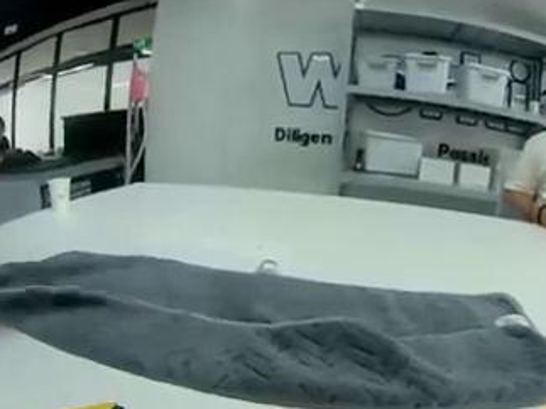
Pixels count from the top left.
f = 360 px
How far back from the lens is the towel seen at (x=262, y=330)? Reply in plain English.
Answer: Along the camera's viewing axis, the towel seen at (x=262, y=330) is 1.1ft out.
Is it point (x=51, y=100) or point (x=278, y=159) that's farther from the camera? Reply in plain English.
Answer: From the camera's viewpoint, the farther of point (x=51, y=100) and point (x=278, y=159) is point (x=51, y=100).
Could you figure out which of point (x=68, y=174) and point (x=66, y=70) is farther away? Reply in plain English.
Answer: Of point (x=68, y=174) and point (x=66, y=70), the more remote from the camera is point (x=66, y=70).
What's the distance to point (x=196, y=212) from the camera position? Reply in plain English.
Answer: The depth at point (x=196, y=212) is 2.9ft.
